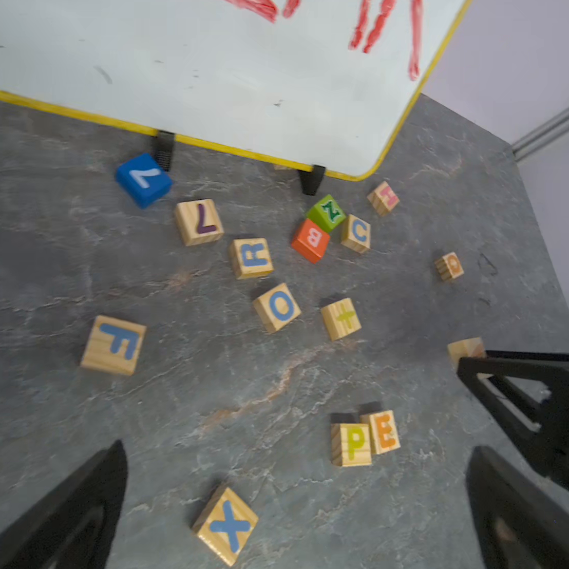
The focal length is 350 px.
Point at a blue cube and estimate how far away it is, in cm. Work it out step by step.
Pixel: (143, 179)
Edge pixels: (128, 193), (159, 166)
Size in the image = sqrt((159 - 128)^2 + (193 - 166)^2) = 41 px
True size: about 3.2 cm
Depth = focal length * true size / size in the image = 350 * 3.2 / 41 = 27.3 cm
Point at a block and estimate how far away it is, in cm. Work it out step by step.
Pixel: (225, 524)
Edge pixels: (206, 505), (246, 542)
Size in the image = sqrt((246 - 206)^2 + (542 - 505)^2) = 54 px
True size: about 3.5 cm
Depth = focal length * true size / size in the image = 350 * 3.5 / 54 = 22.7 cm
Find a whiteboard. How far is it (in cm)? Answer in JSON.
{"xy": [181, 51], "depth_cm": 25.2}
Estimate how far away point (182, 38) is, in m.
0.246
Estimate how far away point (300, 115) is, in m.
0.317
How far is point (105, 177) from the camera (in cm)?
26.9
